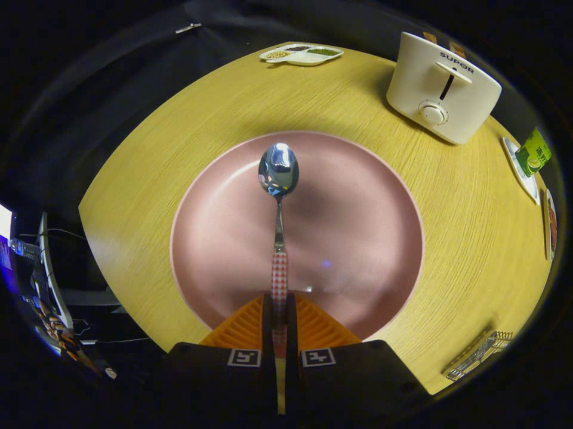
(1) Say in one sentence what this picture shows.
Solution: The picture shows a wide-angle view of a gripper holding a spoon over a pink plate on a wooden table, with a white toaster nearby.
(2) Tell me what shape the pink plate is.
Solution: The pink plate is round.
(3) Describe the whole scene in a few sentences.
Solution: A gripper with orange fingers holds a spoon with a checked handle above a large pink plate on a light wooden table. A white toaster with bread in it stands towards the upper right, and a small white divided dish lies near the far edge. More small items sit along the right side of the table, and the surroundings are dark.
(4) Give an estimate of the distance between the surface at (302, 230) and the spoon at (279, 173). In mm, please. Say it as you would aloud.
Solution: Fifty-seven millimetres.
